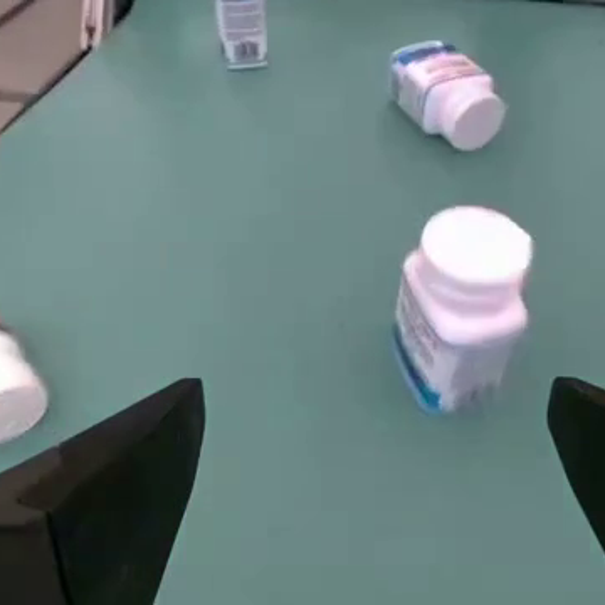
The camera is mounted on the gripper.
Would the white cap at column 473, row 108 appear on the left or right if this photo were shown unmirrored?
right
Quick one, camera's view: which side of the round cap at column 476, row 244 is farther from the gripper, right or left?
right
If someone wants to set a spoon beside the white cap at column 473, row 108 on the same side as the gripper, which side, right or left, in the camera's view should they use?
left
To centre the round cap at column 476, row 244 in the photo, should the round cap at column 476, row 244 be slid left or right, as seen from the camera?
left
